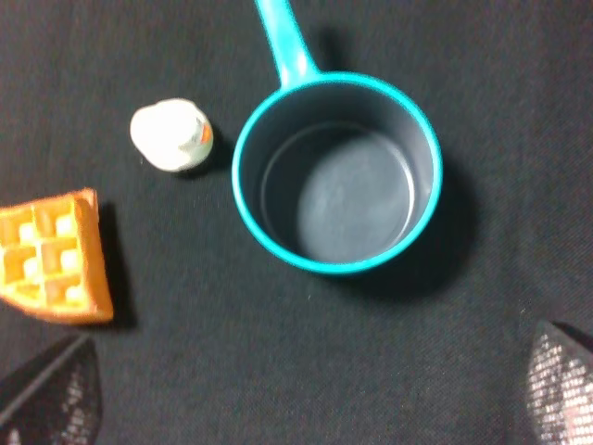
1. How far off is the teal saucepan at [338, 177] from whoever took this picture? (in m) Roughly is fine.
0.36m
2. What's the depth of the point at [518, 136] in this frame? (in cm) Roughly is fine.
36cm
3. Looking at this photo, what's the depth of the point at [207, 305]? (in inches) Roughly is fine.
14in
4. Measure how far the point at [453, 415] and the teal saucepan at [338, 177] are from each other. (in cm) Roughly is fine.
16cm
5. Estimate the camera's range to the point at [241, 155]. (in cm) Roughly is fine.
30cm
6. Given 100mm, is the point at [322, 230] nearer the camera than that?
nope
